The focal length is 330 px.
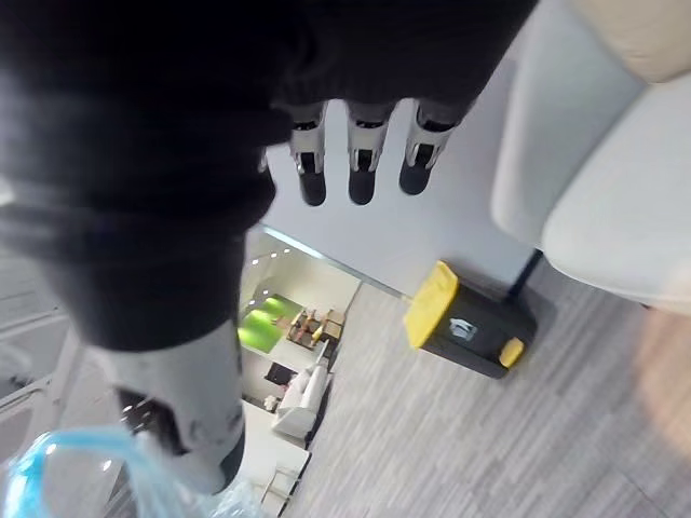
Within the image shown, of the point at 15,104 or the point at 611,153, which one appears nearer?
the point at 15,104

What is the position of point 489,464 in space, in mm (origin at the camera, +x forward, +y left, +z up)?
(1097, -516, -657)

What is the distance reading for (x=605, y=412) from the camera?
848 millimetres

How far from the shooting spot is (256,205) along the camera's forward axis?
0.238 feet

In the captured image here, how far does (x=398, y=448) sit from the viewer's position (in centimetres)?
171.1

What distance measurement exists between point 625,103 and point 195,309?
1.05 m

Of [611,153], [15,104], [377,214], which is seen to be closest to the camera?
[15,104]

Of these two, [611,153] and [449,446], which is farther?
[449,446]

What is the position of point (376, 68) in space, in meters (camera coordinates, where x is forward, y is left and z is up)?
(0.084, -0.010, 0.052)

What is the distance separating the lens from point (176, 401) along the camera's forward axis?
17.6 cm

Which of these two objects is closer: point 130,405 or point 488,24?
point 488,24

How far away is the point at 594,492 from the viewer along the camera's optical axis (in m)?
0.80

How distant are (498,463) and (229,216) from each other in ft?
4.30

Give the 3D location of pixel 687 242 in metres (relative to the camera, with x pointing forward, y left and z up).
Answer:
(0.525, -0.576, 0.046)

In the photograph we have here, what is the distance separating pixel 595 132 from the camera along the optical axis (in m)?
0.78

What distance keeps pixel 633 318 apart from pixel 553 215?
14.27 inches

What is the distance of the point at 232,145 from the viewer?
6.2cm

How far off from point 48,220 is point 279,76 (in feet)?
0.17

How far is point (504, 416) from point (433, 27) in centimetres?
131.4

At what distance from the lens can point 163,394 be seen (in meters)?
0.15

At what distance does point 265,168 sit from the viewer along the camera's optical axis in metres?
0.07

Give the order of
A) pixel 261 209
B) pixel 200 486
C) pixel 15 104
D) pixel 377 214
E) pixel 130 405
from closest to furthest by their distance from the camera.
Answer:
pixel 15 104
pixel 261 209
pixel 130 405
pixel 200 486
pixel 377 214

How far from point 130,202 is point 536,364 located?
1.29 meters
